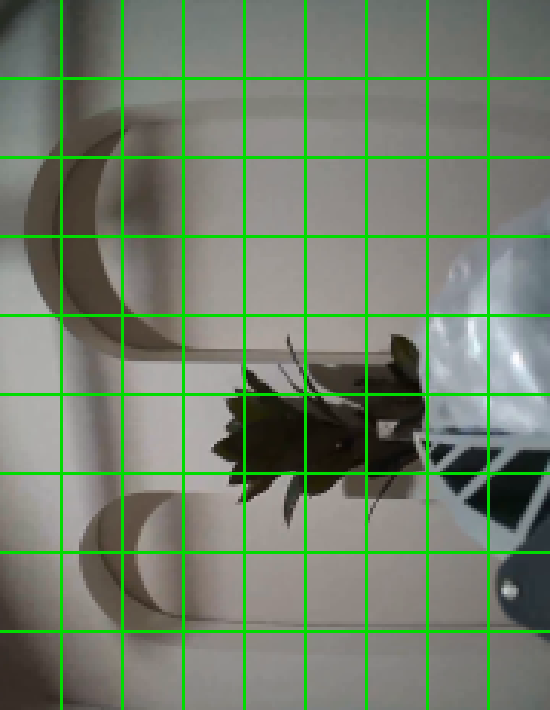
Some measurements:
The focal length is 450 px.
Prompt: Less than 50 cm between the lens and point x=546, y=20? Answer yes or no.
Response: No.

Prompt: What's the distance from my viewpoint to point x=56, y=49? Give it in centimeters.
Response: 135 cm.

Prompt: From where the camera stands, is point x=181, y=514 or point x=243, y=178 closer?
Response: Point x=243, y=178.

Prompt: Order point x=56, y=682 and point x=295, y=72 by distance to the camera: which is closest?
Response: Point x=295, y=72.

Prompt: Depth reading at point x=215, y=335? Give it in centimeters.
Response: 168 cm.

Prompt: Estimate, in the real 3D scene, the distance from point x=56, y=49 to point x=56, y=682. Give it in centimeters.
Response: 264 cm.

